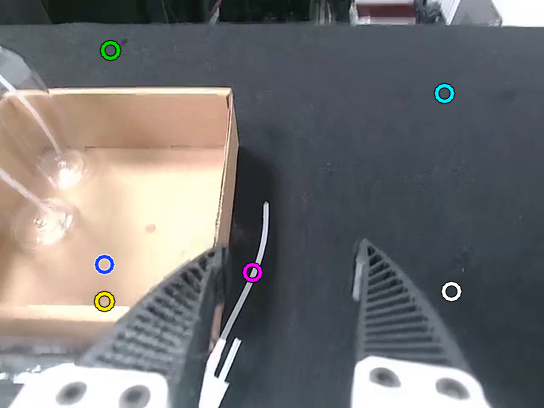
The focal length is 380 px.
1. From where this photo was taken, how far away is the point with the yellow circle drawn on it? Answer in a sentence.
The camera is 26.9cm from the point with the yellow circle drawn on it.
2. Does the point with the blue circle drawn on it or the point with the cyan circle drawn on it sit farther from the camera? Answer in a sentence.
It would be the point with the cyan circle drawn on it.
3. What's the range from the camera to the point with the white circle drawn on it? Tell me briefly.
Close to 26.2cm.
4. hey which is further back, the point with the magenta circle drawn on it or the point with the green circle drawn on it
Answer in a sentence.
That would be the point with the green circle drawn on it.
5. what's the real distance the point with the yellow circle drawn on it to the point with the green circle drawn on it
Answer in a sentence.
My estimate is 30.7cm.
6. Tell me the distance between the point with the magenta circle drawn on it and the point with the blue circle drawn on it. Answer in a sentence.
They're about 10.9cm apart.
